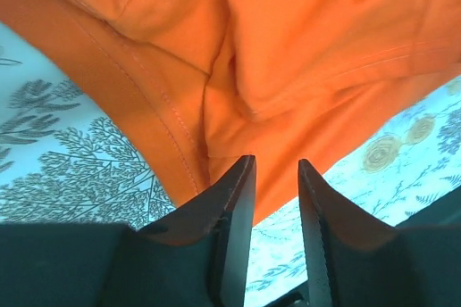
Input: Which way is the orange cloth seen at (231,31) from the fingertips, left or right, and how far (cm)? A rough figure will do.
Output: Left by 2 centimeters
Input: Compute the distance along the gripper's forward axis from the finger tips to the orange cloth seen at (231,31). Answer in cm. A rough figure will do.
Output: 5 centimeters
